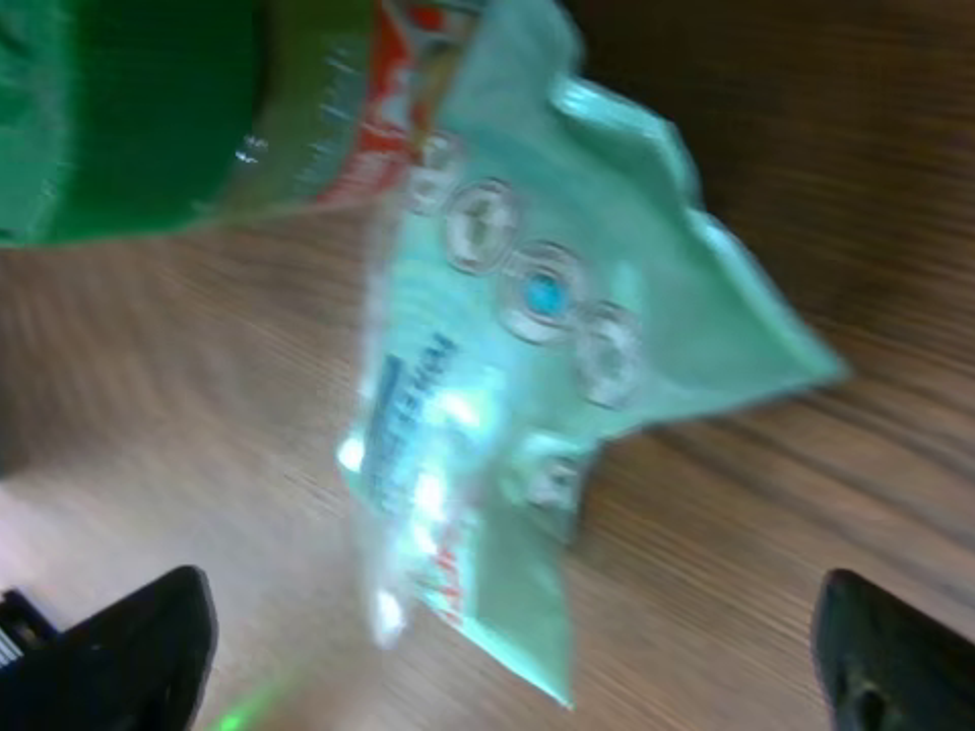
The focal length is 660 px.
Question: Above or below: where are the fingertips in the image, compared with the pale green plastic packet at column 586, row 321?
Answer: The fingertips appear below the pale green plastic packet at column 586, row 321 in the image.

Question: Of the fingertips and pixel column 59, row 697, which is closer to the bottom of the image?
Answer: Pixel column 59, row 697 is closer to the bottom edge than the fingertips.

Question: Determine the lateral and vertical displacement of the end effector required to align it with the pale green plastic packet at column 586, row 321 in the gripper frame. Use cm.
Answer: The in-plane displacement from the gripper axis to the pale green plastic packet at column 586, row 321 amounts to 1.1 cm right and 3.8 cm up.

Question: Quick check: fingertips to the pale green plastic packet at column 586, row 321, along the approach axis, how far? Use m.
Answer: The pale green plastic packet at column 586, row 321 lies ahead of the gripper tips, along the gripper axis, by 0.014 m.

